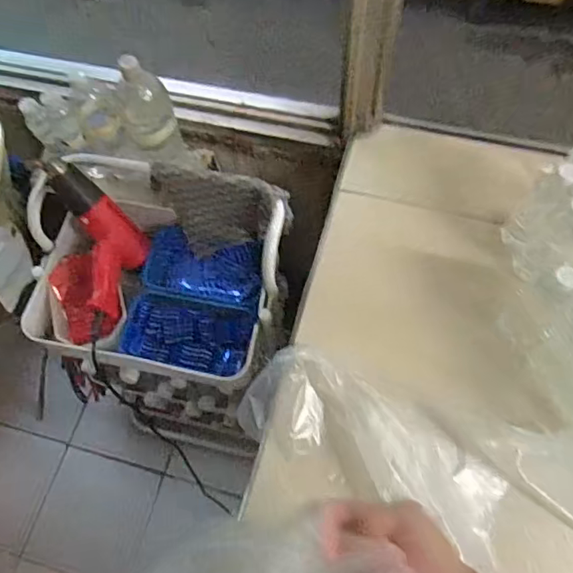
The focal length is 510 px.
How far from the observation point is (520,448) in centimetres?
65.6

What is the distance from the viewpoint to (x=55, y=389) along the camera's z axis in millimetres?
1526

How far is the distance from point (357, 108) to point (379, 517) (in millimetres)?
715

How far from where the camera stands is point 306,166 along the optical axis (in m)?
1.08

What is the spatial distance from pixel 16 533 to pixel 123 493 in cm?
30.9

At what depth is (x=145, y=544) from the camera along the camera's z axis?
1.46 m

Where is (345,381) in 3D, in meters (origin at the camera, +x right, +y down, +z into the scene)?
(0.080, 0.128, 0.693)

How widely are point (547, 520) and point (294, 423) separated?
35.4 centimetres

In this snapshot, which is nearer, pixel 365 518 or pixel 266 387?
pixel 365 518

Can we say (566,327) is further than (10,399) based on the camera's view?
No

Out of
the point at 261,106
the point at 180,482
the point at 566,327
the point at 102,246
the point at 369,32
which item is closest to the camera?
the point at 566,327

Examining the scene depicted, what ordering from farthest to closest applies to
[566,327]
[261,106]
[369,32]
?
[261,106], [369,32], [566,327]

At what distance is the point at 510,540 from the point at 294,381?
1.136 ft

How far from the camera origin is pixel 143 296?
933 millimetres

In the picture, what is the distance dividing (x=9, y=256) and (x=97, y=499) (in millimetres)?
737

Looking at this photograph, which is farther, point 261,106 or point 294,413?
point 261,106

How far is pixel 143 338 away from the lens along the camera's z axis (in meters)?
0.91

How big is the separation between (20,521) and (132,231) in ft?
3.43

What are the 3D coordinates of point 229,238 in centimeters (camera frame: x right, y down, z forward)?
(-10.7, -9.0, 95.9)

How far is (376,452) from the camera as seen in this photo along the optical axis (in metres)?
0.66

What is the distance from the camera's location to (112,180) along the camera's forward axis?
1084 mm

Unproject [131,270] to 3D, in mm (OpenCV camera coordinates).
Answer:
(-287, -30, 952)

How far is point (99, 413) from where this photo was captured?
1541mm
